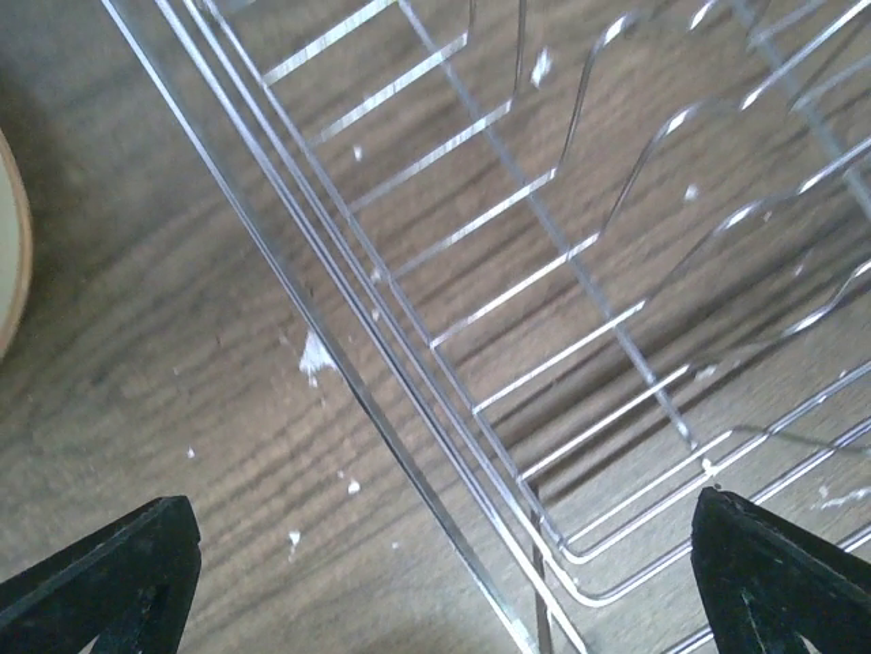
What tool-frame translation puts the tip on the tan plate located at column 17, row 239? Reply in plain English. Estimate: 16.0 cm to the left, 2.0 cm up and 12.3 cm forward.
